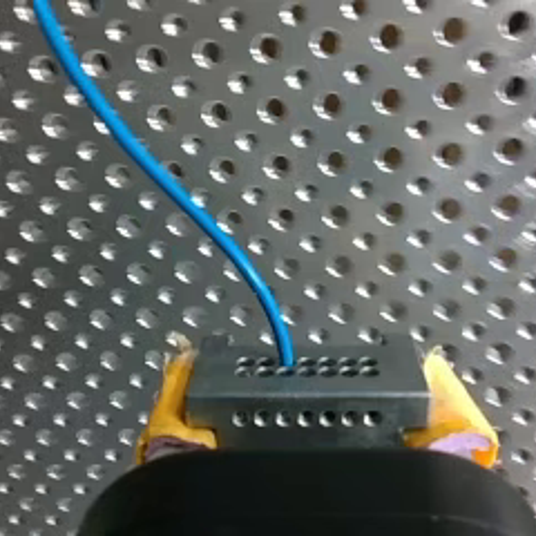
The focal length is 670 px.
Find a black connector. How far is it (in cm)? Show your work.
Position in the image: (307, 391)
Opposite edges: (186, 391), (427, 391)
Apparent size = 427 - 186 = 241 px
True size ~ 4.0 cm
Distance from the camera = focal length * true size / apparent size = 670 * 4.0 / 241 = 11.1 cm
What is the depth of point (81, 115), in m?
0.24
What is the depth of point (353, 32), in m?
0.22
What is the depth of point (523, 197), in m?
0.24
